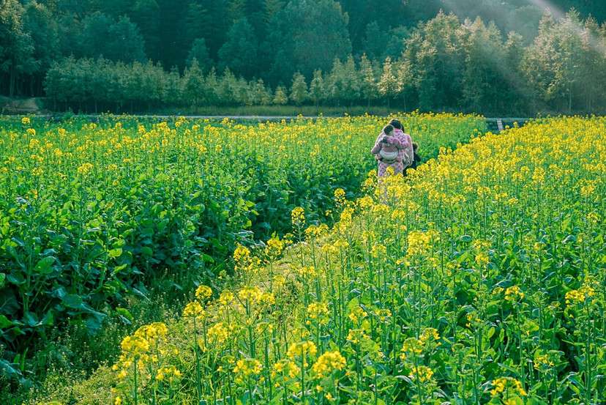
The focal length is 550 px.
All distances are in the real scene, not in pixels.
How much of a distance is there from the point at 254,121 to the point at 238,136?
13.7 metres

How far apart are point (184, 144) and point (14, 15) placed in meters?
52.7

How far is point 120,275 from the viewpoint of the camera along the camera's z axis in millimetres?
6473

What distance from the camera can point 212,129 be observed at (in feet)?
41.7

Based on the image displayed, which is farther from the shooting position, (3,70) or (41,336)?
(3,70)

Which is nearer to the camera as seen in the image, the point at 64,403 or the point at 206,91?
the point at 64,403

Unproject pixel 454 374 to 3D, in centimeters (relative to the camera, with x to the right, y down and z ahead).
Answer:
(91, 103, 333)

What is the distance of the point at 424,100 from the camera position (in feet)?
154

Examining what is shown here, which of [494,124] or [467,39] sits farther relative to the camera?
[467,39]

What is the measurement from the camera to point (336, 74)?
49188mm

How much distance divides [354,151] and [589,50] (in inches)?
1508

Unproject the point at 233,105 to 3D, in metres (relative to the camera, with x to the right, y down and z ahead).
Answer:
(-6.14, -8.55, 48.66)

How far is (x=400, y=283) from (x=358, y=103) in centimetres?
4760

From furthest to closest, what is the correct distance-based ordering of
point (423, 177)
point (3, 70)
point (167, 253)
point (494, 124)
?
1. point (3, 70)
2. point (494, 124)
3. point (423, 177)
4. point (167, 253)

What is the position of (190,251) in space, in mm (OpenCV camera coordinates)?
(-1488, 650, 7336)

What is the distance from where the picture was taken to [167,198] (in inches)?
291

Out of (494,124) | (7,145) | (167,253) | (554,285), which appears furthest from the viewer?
(494,124)

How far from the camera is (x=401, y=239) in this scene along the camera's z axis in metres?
5.94

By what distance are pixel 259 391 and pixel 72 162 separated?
6.55m

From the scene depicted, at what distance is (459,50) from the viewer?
46438mm

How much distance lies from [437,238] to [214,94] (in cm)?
4276

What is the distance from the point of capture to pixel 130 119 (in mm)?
25234

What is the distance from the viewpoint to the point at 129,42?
65938mm
